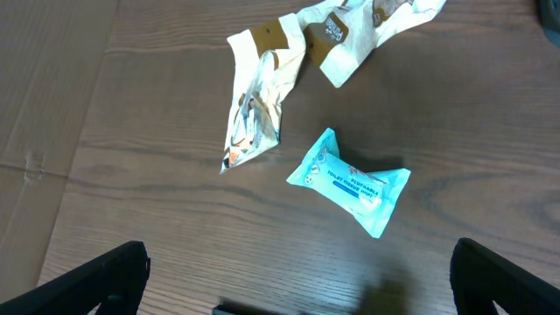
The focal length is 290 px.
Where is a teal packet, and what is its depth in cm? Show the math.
Location: (350, 181)
Endpoints: (308, 150), (394, 206)
Size in the image = sqrt((394 - 308)^2 + (206 - 150)^2) = 103 px
Real size ≈ 12.0 cm
Depth = focal length * real size / size in the image = 290 * 12.0 / 103 = 33.8 cm
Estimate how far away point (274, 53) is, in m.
0.37
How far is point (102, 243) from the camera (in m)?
0.46
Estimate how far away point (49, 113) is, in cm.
48.0
